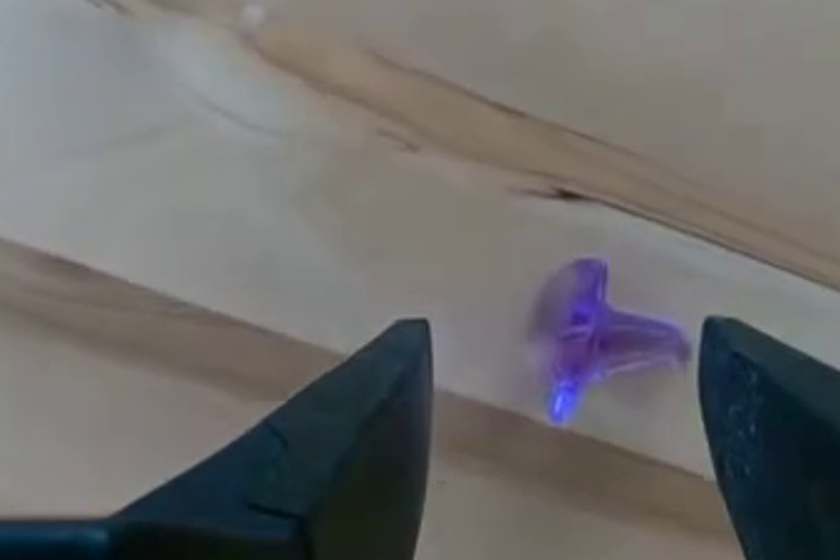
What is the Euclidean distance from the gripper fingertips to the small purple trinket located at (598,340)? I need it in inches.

Around 0.4 in.

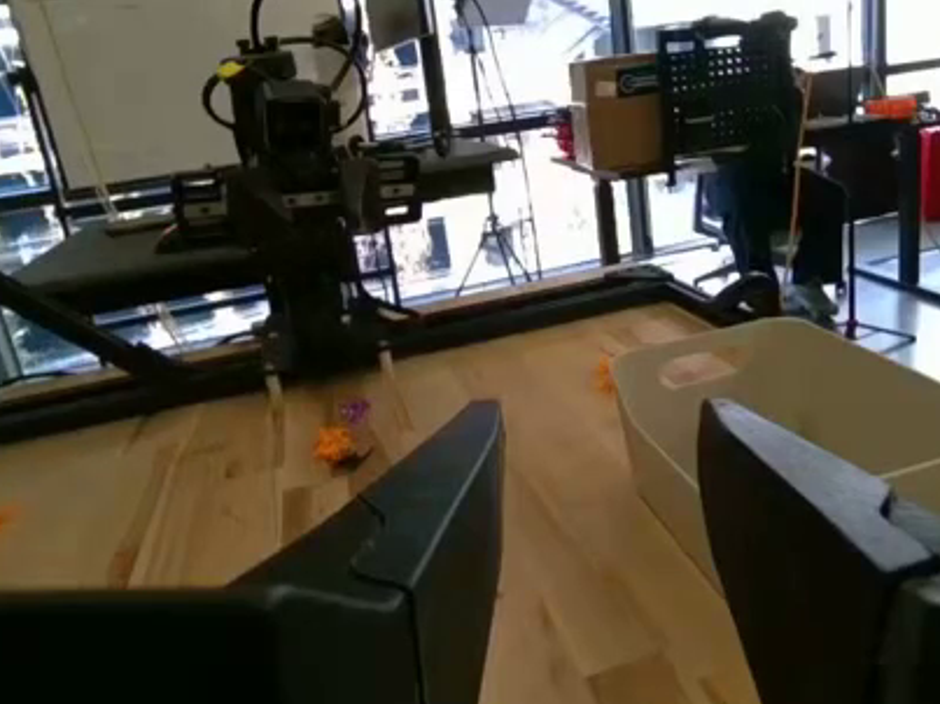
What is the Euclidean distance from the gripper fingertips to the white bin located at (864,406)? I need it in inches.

Around 14.8 in.

